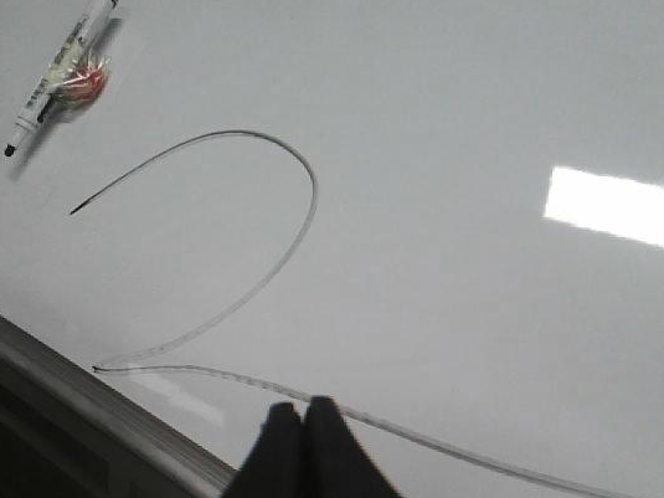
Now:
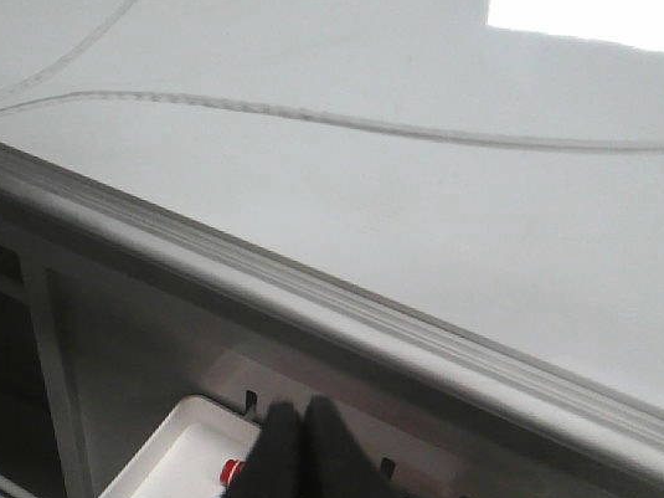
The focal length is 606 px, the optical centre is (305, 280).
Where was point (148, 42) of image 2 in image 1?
[251, 336]
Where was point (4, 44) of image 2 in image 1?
[140, 316]
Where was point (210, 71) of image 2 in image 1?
[296, 368]
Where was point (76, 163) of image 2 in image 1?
[180, 424]
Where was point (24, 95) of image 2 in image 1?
[148, 360]
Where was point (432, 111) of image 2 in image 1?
[472, 436]
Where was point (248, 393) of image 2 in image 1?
out of view
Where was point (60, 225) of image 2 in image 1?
[159, 476]
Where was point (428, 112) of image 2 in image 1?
[468, 437]
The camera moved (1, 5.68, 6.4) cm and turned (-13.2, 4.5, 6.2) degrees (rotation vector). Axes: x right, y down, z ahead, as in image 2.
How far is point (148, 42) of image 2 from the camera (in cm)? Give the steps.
In image 1: (251, 336)
Lens distortion: small
Without the rotation = (251, 336) rotated by (13.2, -4.5, -6.2) degrees = (201, 204)
Parallax in y = 204 - 42 = 162 px
Pixels from centre = 204 - 280 = -76 px
Depth = (focal length * move down - pixels from centre * move ahead) / parallax = (606 * 5.68 - (-76) * 6.4) / 162 = (3442.08 - (-486.4)) / 162 = 3928.48 / 162 = 24.2 cm
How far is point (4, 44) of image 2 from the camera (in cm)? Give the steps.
In image 1: (140, 316)
Lens distortion: small
Without the rotation = (140, 316) rotated by (13.2, -4.5, -6.2) degrees = (83, 196)
Parallax in y = 196 - 44 = 152 px
Pixels from centre = 196 - 280 = -84 px
Depth = (focal length * move down - pixels from centre * move ahead) / parallax = (606 * 5.68 - (-84) * 6.4) / 152 = (3442.08 - (-537.6)) / 152 = 3979.68 / 152 = 26.2 cm
